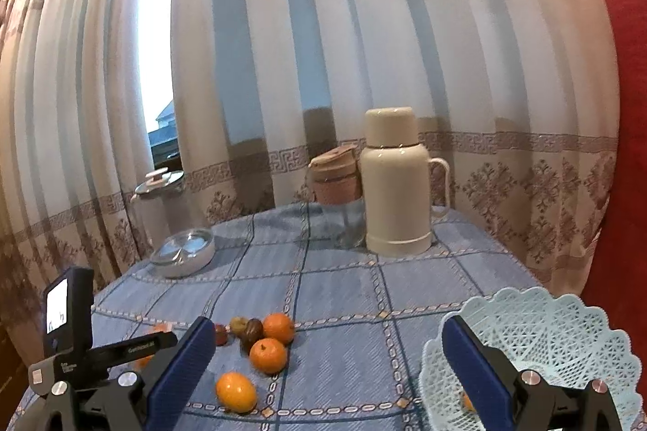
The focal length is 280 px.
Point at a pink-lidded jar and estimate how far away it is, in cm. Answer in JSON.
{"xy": [335, 181], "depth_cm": 46.5}
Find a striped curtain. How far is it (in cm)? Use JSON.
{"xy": [283, 55], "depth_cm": 55.3}
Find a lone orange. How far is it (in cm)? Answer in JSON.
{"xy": [236, 392], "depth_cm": 22.5}
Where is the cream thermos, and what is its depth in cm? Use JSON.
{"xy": [396, 182], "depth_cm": 42.7}
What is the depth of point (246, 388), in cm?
23.1
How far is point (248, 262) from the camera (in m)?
0.52
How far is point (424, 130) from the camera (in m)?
0.63
